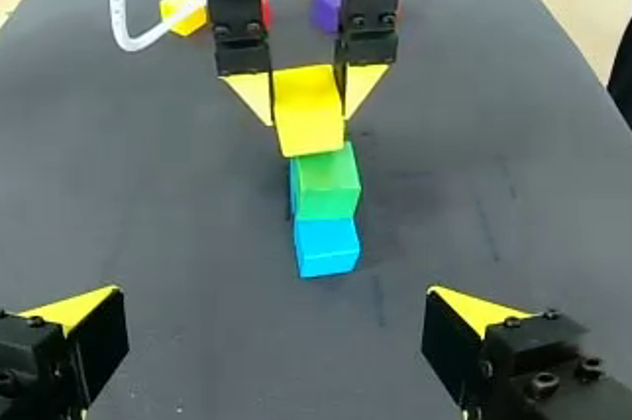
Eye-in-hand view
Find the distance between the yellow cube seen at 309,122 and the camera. About 19.4 cm.
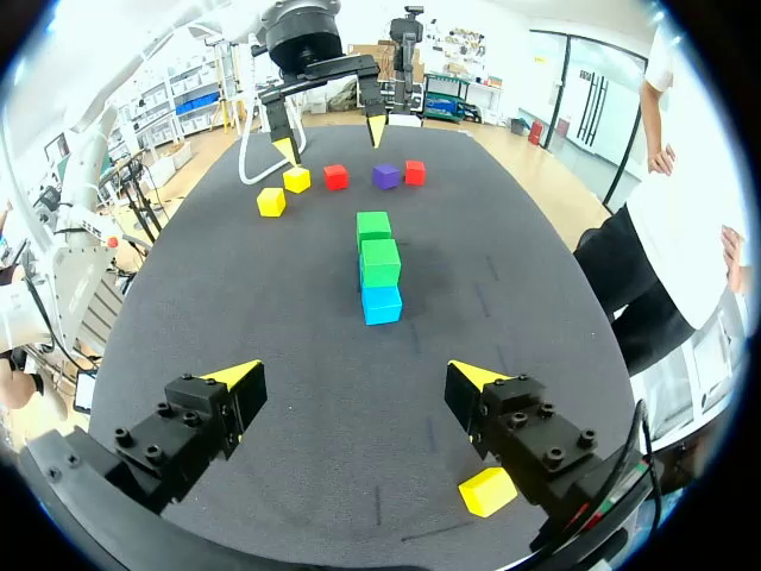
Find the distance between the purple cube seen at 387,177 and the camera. About 36.4 cm.
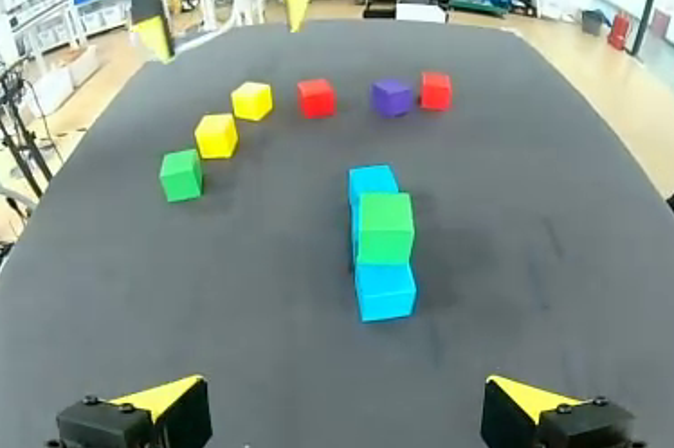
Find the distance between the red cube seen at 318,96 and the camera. About 36.1 cm.
